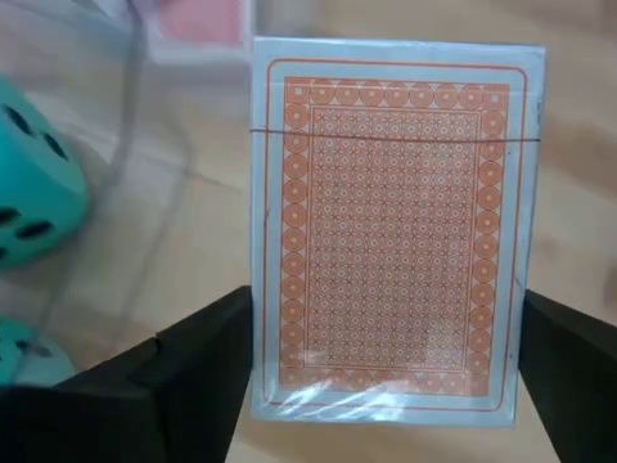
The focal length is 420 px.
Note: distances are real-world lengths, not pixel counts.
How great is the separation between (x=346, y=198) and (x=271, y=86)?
0.030 metres

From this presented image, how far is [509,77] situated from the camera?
0.298ft

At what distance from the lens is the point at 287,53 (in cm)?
9.4

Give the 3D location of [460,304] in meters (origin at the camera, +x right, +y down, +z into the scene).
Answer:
(0.036, 0.017, 0.095)

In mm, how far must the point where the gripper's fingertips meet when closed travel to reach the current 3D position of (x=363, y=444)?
161

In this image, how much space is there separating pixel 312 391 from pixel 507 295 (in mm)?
51

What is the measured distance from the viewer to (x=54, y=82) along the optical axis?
0.286 metres

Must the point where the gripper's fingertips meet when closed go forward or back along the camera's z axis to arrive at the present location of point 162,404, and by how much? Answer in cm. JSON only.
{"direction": "back", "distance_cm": 4.5}

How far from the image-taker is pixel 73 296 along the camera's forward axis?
256mm

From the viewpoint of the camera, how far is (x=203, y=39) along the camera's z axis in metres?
0.262

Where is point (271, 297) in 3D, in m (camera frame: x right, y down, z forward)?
(-0.008, 0.016, 0.099)

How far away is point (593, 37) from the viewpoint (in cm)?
28.5

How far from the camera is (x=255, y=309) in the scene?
99 millimetres

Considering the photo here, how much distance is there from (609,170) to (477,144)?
0.239 m

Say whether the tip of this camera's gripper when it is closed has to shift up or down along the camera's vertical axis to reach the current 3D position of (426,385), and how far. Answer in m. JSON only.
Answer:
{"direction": "down", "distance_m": 0.018}

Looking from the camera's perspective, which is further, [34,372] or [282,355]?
[34,372]

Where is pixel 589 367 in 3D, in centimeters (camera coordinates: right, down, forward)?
(5.1, 2.4, 7.0)

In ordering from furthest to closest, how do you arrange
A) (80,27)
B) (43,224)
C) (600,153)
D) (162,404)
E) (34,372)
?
(80,27)
(600,153)
(43,224)
(34,372)
(162,404)

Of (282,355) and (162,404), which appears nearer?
(162,404)

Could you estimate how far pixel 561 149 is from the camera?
26.7 cm

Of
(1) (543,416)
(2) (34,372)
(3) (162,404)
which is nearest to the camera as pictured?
(3) (162,404)

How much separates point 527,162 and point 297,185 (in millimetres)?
53

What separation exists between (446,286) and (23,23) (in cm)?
33.5

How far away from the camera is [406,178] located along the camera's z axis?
94 mm

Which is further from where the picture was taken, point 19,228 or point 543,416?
point 19,228

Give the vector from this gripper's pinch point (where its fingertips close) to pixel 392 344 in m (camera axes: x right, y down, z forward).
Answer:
(-0.001, 0.008, -0.010)
